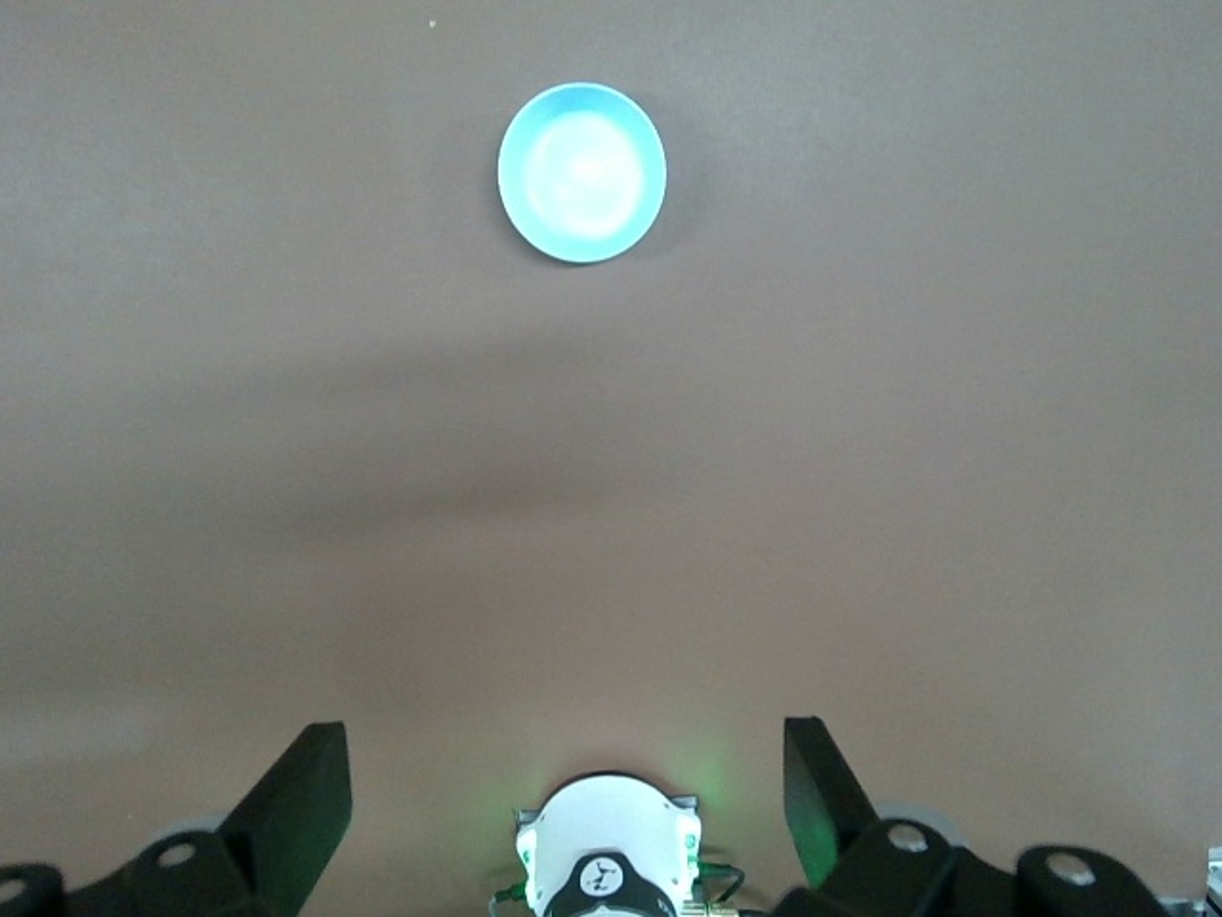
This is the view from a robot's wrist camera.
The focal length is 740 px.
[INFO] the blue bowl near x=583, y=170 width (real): 5in
